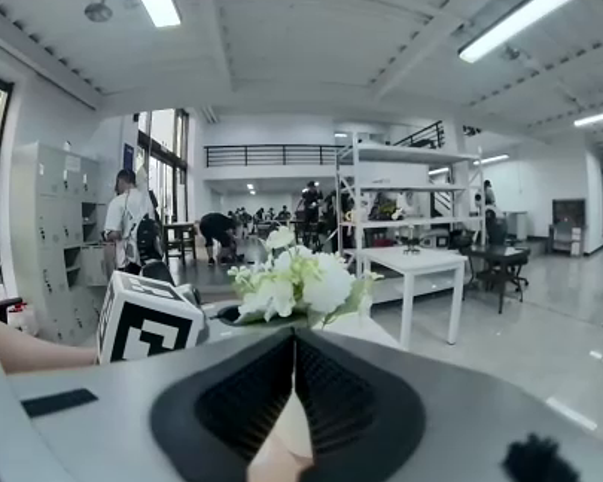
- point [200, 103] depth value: 2.38 meters
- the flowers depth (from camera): 0.24 meters
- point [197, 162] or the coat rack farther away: not found
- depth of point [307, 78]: 2.49 meters
